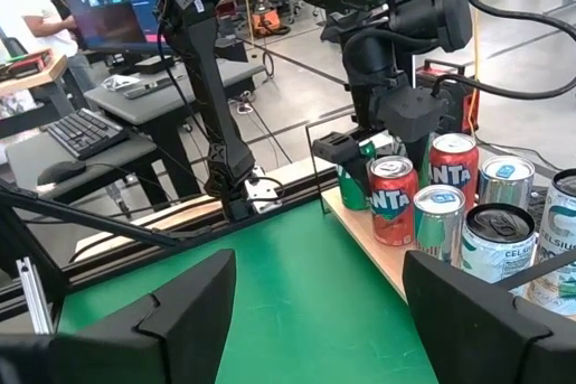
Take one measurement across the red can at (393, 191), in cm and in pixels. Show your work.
Physical span ~ 13.2 cm
Edges: (393, 156), (393, 245)
Span in pixels = 245 - 156 = 89 px
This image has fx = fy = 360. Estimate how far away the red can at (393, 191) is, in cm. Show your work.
Distance from the camera = focal length * physical span / span in pixels = 360 * 13.2 / 89 = 53.4 cm
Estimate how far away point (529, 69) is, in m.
3.208
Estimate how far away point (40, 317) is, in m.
0.582
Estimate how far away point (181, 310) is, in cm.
6.7
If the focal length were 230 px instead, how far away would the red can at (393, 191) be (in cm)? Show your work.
Distance from the camera = focal length * physical span / span in pixels = 230 * 13.2 / 89 = 34.1 cm
